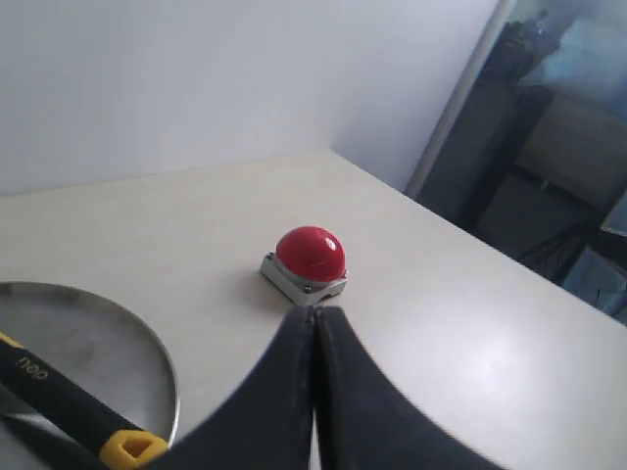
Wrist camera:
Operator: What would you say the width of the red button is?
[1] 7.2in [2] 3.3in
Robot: 2
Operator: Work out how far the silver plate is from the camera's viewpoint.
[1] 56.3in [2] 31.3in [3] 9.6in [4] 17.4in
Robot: 4
